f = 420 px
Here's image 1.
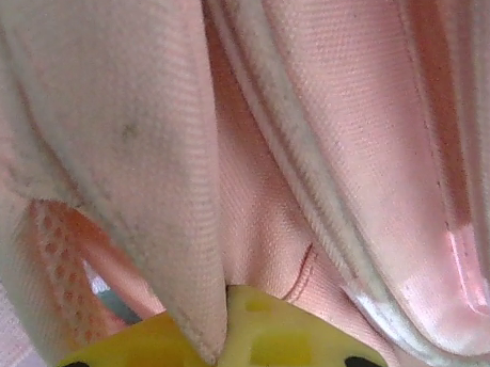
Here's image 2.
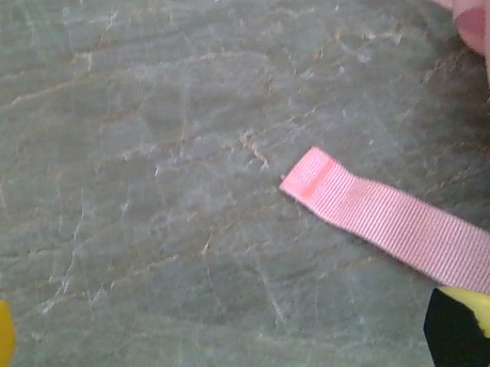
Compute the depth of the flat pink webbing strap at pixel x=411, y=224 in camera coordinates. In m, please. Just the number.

0.171

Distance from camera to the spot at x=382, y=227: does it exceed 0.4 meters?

No

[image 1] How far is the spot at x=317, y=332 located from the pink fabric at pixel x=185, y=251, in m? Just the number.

0.027

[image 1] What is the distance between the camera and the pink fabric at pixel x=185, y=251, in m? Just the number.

0.071

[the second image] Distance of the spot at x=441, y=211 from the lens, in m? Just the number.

0.173

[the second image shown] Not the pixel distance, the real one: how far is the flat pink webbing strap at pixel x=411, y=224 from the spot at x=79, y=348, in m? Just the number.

0.133

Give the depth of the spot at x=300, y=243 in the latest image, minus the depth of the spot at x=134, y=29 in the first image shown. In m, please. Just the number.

0.110

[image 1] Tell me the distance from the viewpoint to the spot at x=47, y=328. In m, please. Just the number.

0.085

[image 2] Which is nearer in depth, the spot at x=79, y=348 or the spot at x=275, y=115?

spot at x=79, y=348

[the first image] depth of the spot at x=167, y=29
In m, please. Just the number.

0.060

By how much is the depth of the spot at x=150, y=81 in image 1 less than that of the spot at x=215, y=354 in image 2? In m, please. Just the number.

0.086

